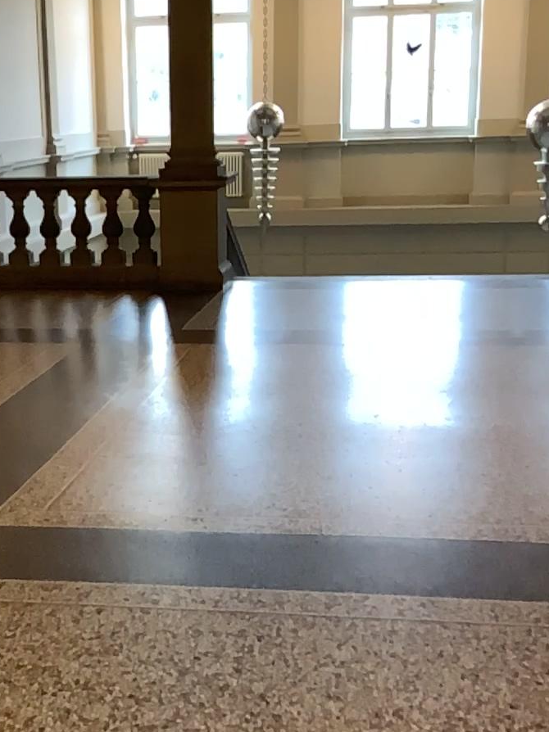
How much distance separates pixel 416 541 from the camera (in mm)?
4503

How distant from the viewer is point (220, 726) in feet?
10.3

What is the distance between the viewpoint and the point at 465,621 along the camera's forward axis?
3831mm

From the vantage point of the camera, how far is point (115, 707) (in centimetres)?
324
